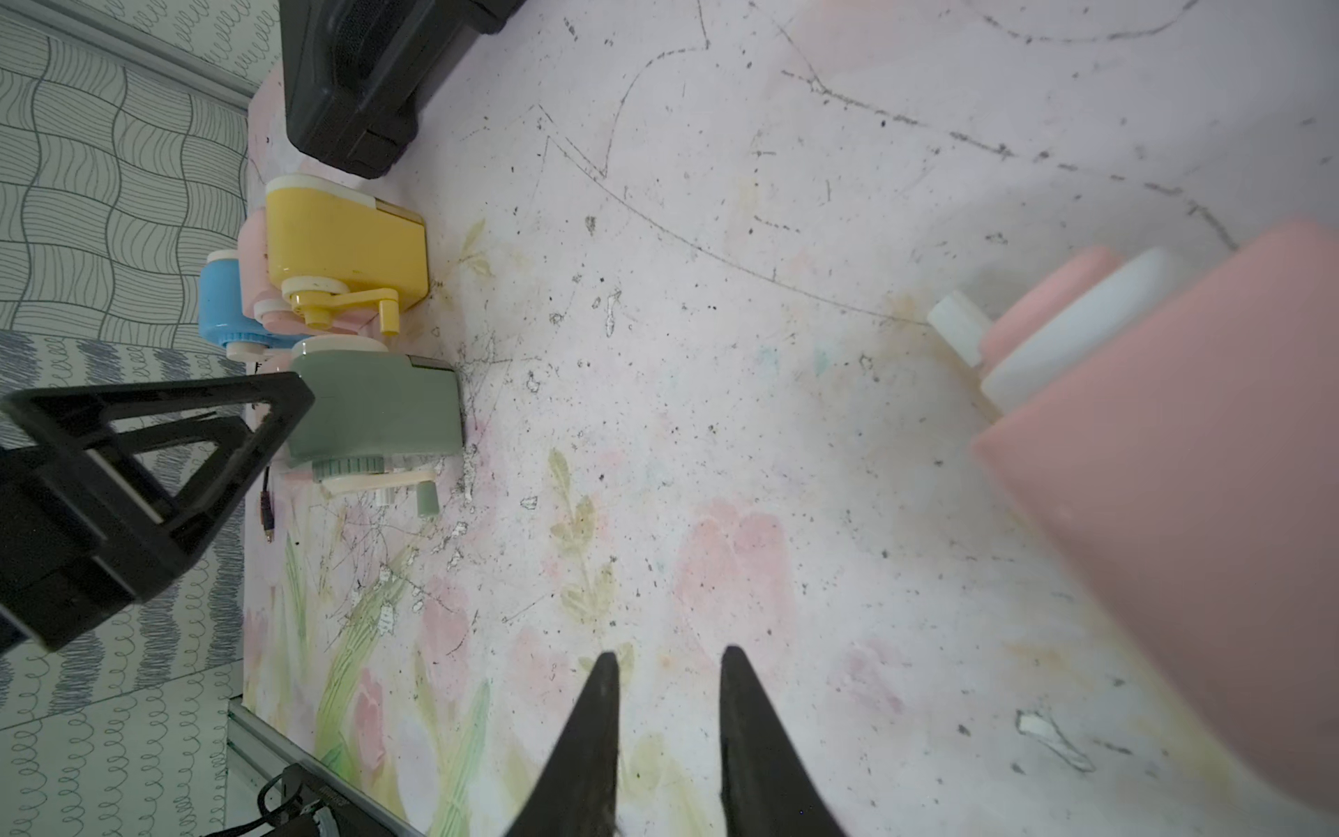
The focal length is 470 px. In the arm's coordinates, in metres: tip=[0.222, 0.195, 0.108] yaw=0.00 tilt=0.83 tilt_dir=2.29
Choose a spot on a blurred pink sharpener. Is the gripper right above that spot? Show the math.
Blurred pink sharpener: at (1194, 450)
Going straight down, the gripper lands at: (817, 586)
Gap right in the picture ~ 0.081 m
Gap up in the picture ~ 0.042 m
Picture right, in the arm's axes = (cos(yaw), sin(yaw)) = (cos(0.00), sin(0.00)) = (1.000, 0.000)
Picture up, in the arm's axes = (-sin(yaw), cos(yaw)) = (0.000, 1.000)
Move = gap right * picture right + gap up * picture up = 0.081 * (1.000, 0.000) + 0.042 * (0.000, 1.000) = (0.081, 0.042) m
Goal = tip + move = (0.222, 0.195) + (0.081, 0.042) = (0.303, 0.237) m
Length of the move = sqrt(0.081**2 + 0.042**2) = 0.091 m
Lined up (within 0.02 m)? 0.091 >= 0.02, so no
